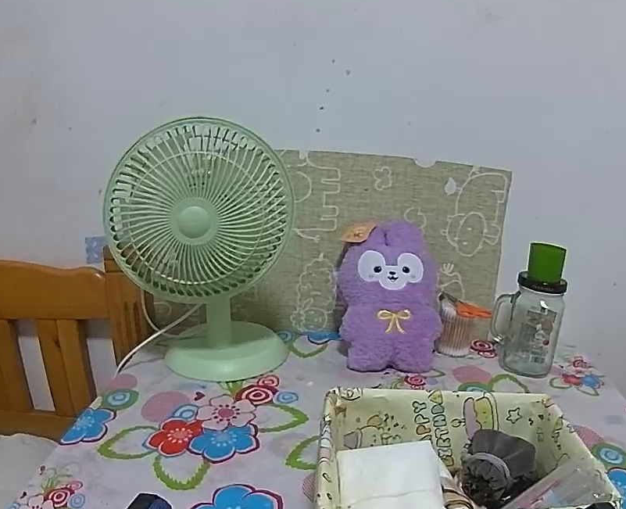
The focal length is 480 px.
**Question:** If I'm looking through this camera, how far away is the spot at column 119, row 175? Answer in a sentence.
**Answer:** The distance from the camera to the spot at column 119, row 175 comes out to 504 millimetres.

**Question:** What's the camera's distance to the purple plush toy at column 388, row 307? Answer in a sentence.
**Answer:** The camera is separated from the purple plush toy at column 388, row 307 by 629 millimetres.

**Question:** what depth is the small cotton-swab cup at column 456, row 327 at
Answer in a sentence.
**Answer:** The camera is separated from the small cotton-swab cup at column 456, row 327 by 673 millimetres.

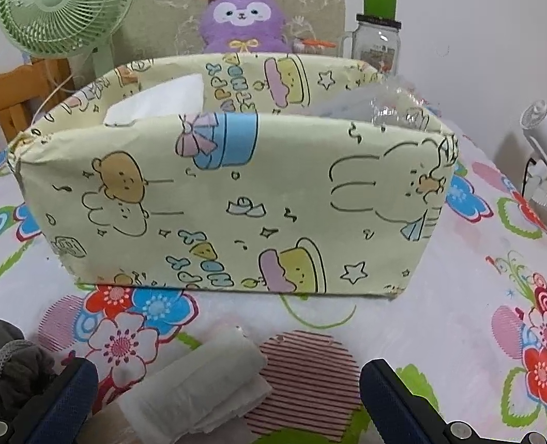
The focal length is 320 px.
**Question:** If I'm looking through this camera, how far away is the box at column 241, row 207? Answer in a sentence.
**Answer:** The distance from the camera to the box at column 241, row 207 comes out to 126 millimetres.

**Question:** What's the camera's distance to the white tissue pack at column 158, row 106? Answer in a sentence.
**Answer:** The camera is separated from the white tissue pack at column 158, row 106 by 158 millimetres.

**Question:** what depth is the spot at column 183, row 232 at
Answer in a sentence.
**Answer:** The camera is separated from the spot at column 183, row 232 by 133 millimetres.

